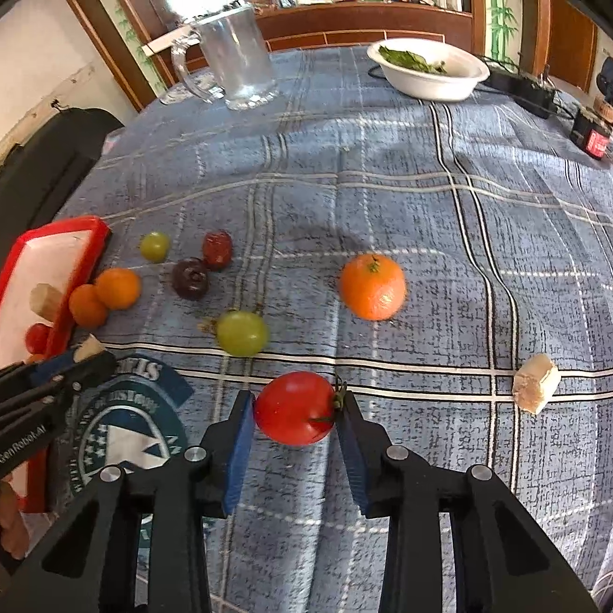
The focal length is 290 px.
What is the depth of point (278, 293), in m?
0.177
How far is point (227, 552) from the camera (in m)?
0.122
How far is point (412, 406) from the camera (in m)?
0.136
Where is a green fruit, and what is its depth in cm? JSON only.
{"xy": [242, 333], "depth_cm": 15.2}
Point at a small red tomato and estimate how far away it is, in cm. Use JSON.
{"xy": [294, 409], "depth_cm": 10.4}
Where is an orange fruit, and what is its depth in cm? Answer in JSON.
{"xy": [370, 284], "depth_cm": 13.8}
